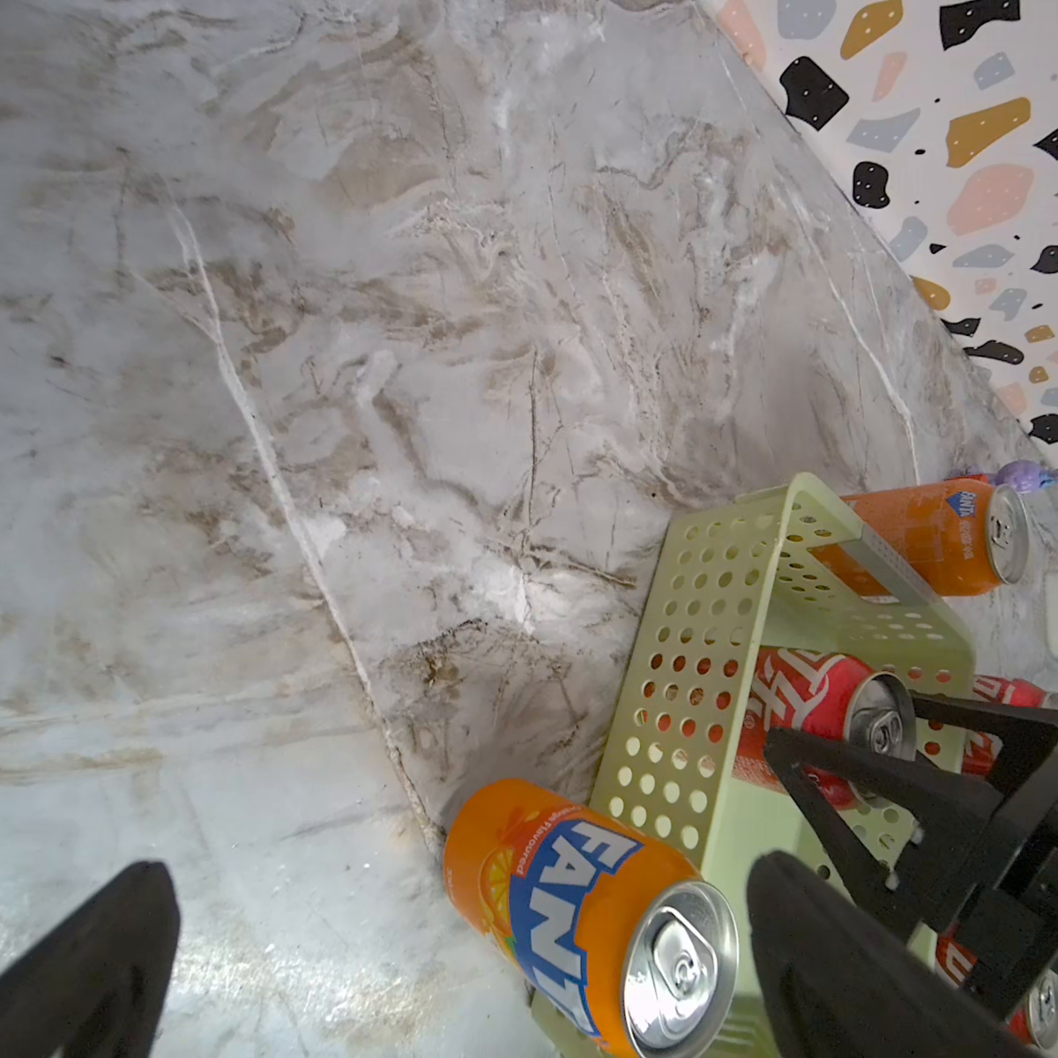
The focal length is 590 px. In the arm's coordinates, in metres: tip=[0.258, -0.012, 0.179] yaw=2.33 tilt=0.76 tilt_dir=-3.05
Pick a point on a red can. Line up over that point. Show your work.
Red can: pixel (814, 692)
Going straight down, the gripper lands at: (248, 725)
Error right in the image ≈ 0.206 m
Error up in the image ≈ 0.011 m
Image right, in the arm's axes = (cos(yaw), sin(yaw)) = (cos(2.33), sin(2.33)) = (-0.688, 0.725)
Image up, in the arm's axes = (-sin(yaw), cos(yaw)) = (-0.725, -0.688)
Move = error right × image right + error up × image up = 0.206 × (-0.688, 0.725) + 0.011 × (-0.725, -0.688) = (-0.150, 0.142) m
Target = tip + move = (0.258, -0.012) + (-0.150, 0.142) = (0.108, 0.130) m
Length of the move = √((-0.150)² + 0.142²) = 0.207 m
Already lined up (within 0.02 m)? 0.207 ≥ 0.02, so no
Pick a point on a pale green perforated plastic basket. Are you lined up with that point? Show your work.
Pale green perforated plastic basket: pixel (743, 589)
Going straight down, the gripper lands at: (248, 725)
Error right in the image ≈ 0.214 m
Error up in the image ≈ 0.053 m
Image right, in the arm's axes = (cos(yaw), sin(yaw)) = (cos(2.33), sin(2.33)) = (-0.688, 0.725)
Image up, in the arm's axes = (-sin(yaw), cos(yaw)) = (-0.725, -0.688)
Move = error right × image right + error up × image up = 0.214 × (-0.688, 0.725) + 0.053 × (-0.725, -0.688) = (-0.186, 0.119) m
Target = tip + move = (0.258, -0.012) + (-0.186, 0.119) = (0.072, 0.107) m
Length of the move = √((-0.186)² + 0.119²) = 0.221 m
Lined up (within 0.02 m)? 0.221 ≥ 0.02, so no
